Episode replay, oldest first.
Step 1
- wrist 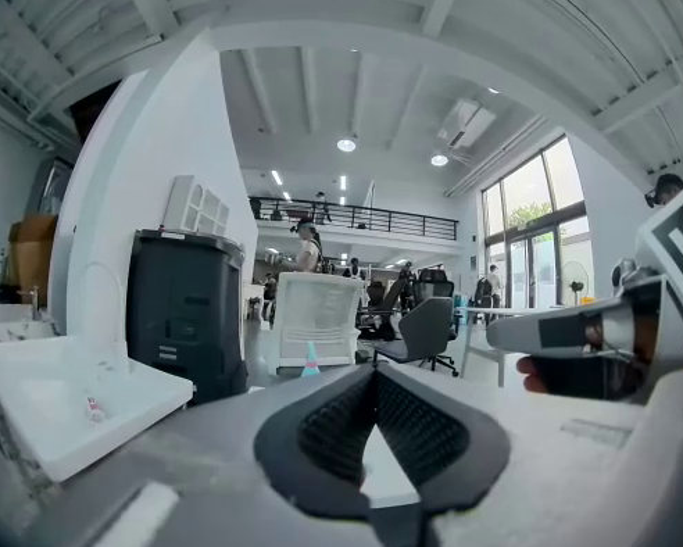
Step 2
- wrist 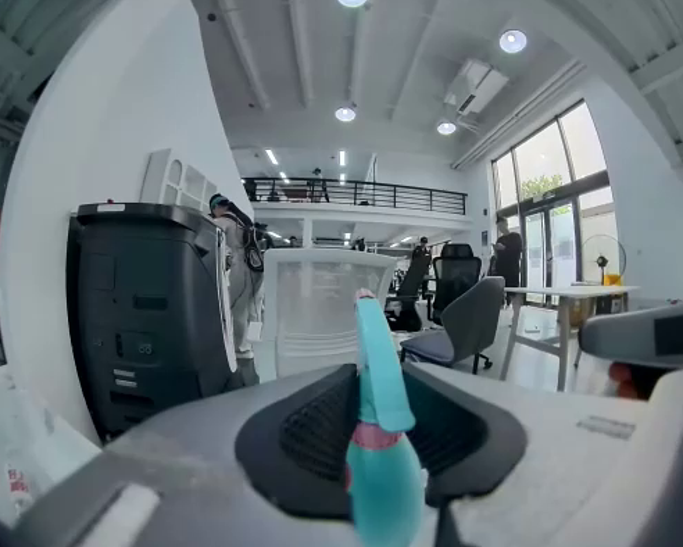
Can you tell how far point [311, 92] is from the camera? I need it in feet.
around 14.5 feet

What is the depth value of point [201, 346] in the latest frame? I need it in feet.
around 2.4 feet

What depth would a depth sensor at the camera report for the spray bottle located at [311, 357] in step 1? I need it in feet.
around 1.9 feet

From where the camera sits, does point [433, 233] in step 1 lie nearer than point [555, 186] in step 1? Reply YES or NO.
NO

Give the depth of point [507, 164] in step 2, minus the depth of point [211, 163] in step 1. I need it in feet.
4.9 feet

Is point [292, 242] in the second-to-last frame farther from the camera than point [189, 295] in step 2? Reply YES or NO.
YES

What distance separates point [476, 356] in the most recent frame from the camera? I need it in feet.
around 3.3 feet

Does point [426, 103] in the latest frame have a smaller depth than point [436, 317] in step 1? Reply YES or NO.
NO

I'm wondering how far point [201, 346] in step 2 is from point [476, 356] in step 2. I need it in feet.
around 4.3 feet

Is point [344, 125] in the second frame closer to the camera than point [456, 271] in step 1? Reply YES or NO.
YES

